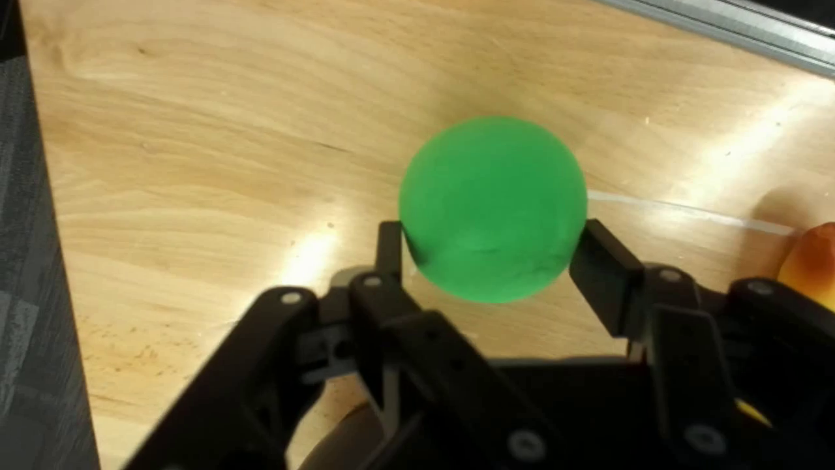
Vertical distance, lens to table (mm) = 174
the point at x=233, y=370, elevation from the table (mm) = 115
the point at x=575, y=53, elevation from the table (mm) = 0
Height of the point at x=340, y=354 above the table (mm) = 93
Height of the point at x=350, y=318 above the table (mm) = 88
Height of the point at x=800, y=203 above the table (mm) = 0
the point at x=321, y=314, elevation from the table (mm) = 87
